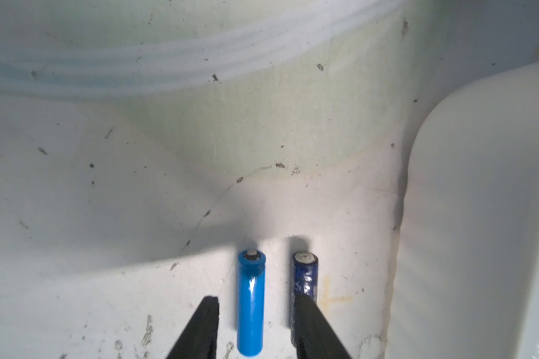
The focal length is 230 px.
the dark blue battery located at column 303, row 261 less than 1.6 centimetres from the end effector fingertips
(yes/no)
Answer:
No.
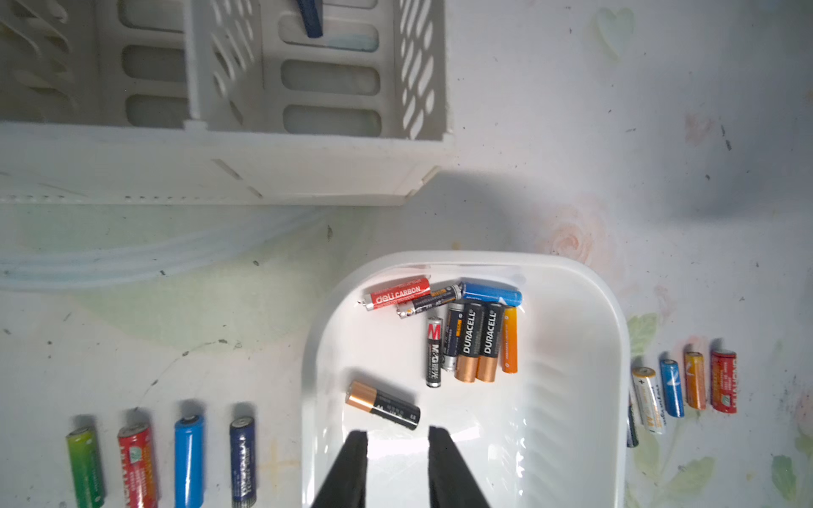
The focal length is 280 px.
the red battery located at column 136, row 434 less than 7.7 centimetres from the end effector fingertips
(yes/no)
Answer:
No.
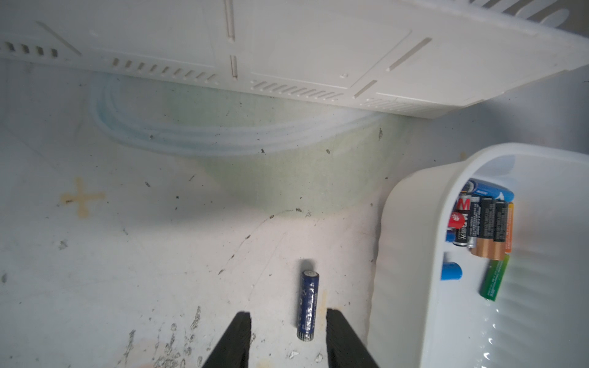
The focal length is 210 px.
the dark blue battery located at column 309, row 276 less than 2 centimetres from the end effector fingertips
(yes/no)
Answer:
No.
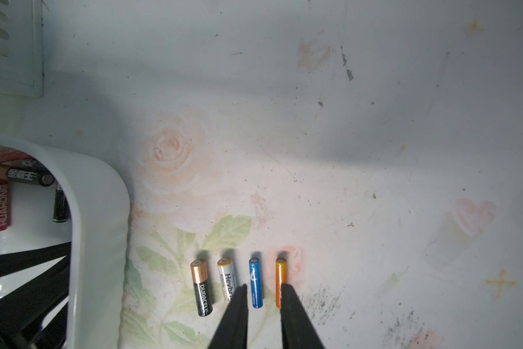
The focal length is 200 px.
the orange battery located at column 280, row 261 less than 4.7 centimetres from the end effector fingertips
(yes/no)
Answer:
No.
